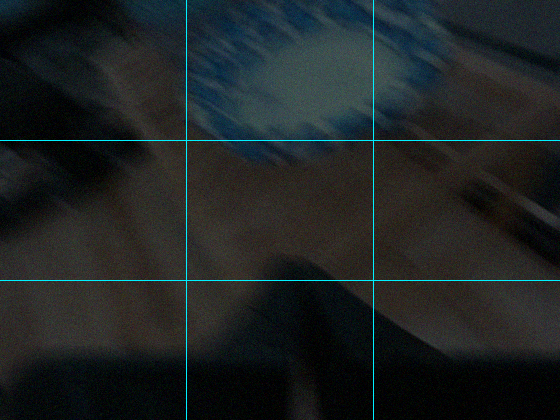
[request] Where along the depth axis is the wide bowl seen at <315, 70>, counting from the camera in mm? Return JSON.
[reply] {"estimate_mm": 316}
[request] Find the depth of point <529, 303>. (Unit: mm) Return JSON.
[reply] {"estimate_mm": 355}
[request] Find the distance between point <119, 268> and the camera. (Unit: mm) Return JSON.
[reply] {"estimate_mm": 478}
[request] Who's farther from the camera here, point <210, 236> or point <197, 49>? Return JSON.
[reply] {"estimate": "point <197, 49>"}
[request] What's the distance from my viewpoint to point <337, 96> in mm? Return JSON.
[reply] {"estimate_mm": 295}
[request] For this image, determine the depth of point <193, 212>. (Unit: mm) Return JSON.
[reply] {"estimate_mm": 278}
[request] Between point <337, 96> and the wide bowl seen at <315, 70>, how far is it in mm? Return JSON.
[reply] {"estimate_mm": 38}
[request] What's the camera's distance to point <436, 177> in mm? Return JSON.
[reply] {"estimate_mm": 247}
